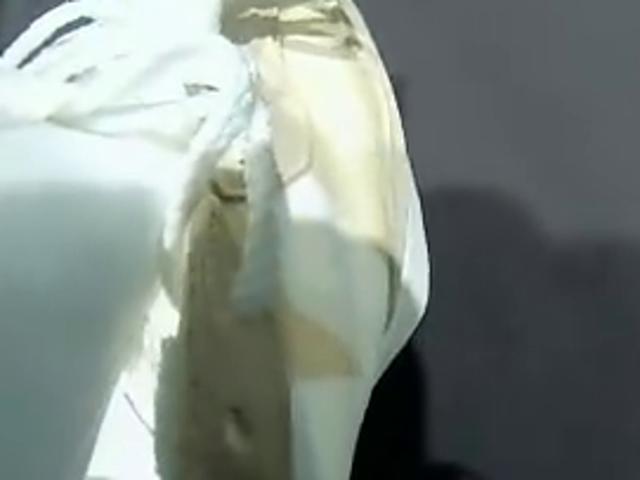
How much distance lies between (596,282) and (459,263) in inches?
2.33

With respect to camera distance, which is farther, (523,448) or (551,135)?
(551,135)

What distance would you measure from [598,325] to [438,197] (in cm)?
8.3

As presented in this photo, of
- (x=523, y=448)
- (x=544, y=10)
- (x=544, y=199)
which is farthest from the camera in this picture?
(x=544, y=10)

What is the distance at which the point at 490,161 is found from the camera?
197mm

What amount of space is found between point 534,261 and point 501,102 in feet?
0.229

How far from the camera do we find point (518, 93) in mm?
203

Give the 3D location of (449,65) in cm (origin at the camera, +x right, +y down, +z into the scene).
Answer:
(5.7, -7.9, 20.9)

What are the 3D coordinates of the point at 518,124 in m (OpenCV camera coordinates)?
(0.084, -0.052, 0.200)

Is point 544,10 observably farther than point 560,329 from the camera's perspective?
Yes

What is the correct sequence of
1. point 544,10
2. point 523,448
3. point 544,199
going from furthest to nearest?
1. point 544,10
2. point 544,199
3. point 523,448

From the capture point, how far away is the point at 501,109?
0.662ft

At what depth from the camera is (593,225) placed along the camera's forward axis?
18.7cm

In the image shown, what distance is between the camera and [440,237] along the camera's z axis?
7.56 inches

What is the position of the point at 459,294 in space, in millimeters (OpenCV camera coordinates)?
(53, 20, 186)

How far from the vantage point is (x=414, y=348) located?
7.21 inches

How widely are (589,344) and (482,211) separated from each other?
0.224ft

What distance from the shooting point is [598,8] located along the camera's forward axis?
0.210 m

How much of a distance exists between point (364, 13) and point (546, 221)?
0.124 m

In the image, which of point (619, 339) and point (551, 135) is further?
point (551, 135)

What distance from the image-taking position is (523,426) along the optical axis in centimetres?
17.2

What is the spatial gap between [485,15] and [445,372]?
16.4 cm

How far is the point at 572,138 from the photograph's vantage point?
19.6 centimetres
